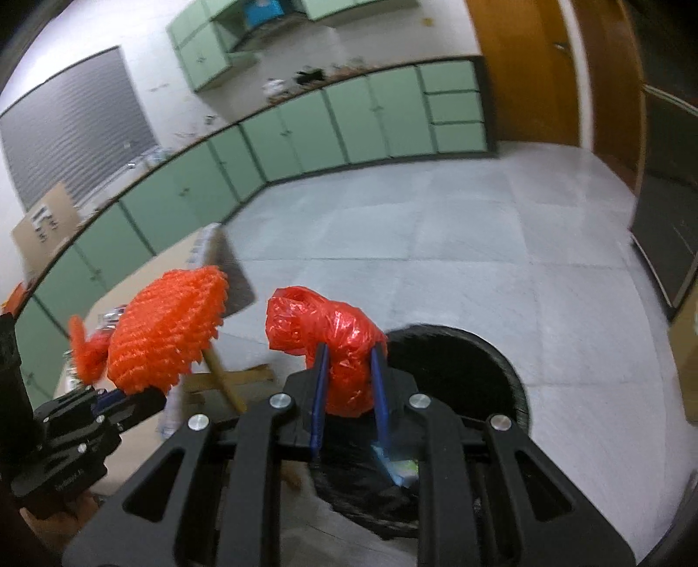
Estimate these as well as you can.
<question>distance from camera to the spot at [389, 381], in metres? Number only.</question>
<answer>0.09</answer>
<question>How far away does the red plastic bag near [331, 344] sit from the point where this was shot, in metres? Number only.</question>
<answer>0.12</answer>
<question>the depth at the spot at [155, 245], in metres? Number only.</question>
<answer>1.51</answer>
<question>Work out how far the spot at [513, 167] is from the camera's viewpoint. In metres, please. Number only.</question>
<answer>1.40</answer>
<question>Judge whether the spot at [554, 181] lies more than 0.9 m away from the camera. True or false?</question>
<answer>true</answer>
<question>quick q: the spot at [176, 197] under 0.8 m from the cam? True or false?</question>
<answer>false</answer>
<question>i need the depth for the spot at [473, 297]
In metres, please. Number only.</question>
<answer>0.82</answer>
<question>Determine whether the spot at [303, 138] is located at a distance greater than 0.88 m from the camera. True or false?</question>
<answer>true</answer>
